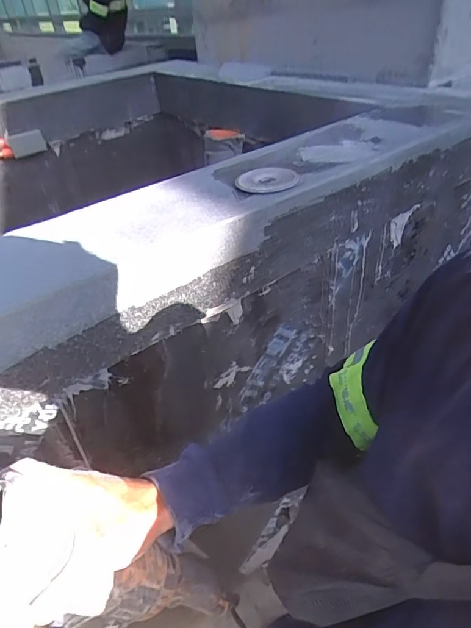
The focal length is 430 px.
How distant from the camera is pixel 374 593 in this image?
244 mm

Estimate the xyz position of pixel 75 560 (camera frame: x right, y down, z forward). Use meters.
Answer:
(-0.112, 0.172, 0.301)

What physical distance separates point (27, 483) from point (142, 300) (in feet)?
0.985

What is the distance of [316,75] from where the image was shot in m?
1.167

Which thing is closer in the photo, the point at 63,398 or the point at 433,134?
the point at 63,398

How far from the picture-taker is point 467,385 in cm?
23.5

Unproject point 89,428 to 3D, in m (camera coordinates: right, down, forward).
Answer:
(-0.221, 0.173, 0.653)

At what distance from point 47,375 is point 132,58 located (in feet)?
7.989

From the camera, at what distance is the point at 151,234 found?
0.567 meters

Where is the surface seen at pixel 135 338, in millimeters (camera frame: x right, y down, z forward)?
(-139, 33, 597)

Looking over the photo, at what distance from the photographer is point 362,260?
873mm

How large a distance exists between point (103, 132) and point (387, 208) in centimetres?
124.9

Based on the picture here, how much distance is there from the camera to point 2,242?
23.52 inches

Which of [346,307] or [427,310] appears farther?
[346,307]

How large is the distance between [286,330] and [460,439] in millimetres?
624

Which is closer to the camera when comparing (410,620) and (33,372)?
(410,620)

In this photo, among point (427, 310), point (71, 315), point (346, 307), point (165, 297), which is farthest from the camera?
point (346, 307)

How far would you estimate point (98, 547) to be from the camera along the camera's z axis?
30.9 centimetres

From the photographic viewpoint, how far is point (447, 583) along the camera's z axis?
208 millimetres

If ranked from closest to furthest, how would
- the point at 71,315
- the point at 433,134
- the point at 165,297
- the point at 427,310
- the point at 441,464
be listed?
the point at 441,464 < the point at 427,310 < the point at 71,315 < the point at 165,297 < the point at 433,134

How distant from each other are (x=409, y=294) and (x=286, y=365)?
1.273 feet

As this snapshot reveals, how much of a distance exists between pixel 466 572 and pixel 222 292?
498 mm

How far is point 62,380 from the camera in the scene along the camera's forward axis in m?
0.558
